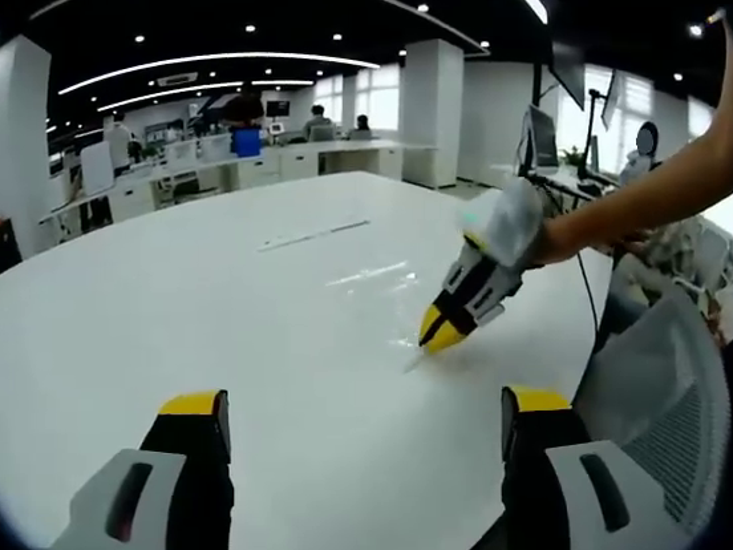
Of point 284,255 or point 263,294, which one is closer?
point 263,294

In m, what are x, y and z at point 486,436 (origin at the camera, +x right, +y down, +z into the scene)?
(0.117, 0.158, 0.223)

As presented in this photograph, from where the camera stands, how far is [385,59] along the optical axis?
4.562m

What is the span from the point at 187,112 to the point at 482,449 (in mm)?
7290

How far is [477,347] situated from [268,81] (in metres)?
7.018

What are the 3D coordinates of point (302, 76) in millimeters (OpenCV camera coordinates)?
(-1546, -4763, 5429)

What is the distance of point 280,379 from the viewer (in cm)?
28.5

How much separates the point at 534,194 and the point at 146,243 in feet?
2.712

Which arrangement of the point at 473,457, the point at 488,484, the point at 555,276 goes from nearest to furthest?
the point at 488,484 < the point at 473,457 < the point at 555,276

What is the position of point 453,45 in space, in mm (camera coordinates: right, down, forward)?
(1550, -3966, 3526)

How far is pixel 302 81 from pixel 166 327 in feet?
22.940

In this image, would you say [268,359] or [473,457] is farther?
[268,359]

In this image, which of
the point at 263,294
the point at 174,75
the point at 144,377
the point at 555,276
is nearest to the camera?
the point at 144,377

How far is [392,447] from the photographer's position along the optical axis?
0.221m

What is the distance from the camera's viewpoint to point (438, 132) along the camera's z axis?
4.119 m

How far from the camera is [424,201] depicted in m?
0.913

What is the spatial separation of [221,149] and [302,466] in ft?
8.795

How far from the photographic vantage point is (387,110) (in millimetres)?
4976

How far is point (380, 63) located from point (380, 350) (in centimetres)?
634.9

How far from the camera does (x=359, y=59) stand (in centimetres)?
466.8

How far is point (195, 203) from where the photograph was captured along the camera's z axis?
0.892 metres

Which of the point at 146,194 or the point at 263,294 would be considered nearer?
the point at 263,294

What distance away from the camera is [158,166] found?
6.729 ft
